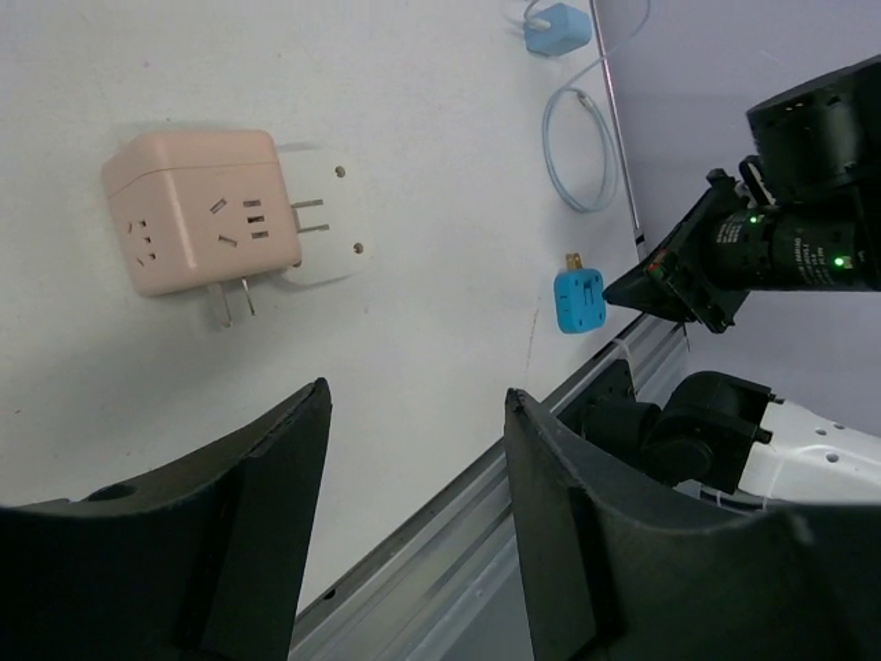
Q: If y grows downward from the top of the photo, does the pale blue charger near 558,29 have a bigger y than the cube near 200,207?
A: No
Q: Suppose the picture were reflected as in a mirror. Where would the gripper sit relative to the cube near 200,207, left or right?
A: Left
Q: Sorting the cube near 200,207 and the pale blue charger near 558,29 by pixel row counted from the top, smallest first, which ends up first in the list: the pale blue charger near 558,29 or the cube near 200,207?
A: The pale blue charger
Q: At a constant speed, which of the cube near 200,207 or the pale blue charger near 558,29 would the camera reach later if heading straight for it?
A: The pale blue charger
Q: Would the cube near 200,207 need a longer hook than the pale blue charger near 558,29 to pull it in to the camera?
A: No
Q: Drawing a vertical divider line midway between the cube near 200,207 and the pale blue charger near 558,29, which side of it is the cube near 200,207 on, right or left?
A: Left
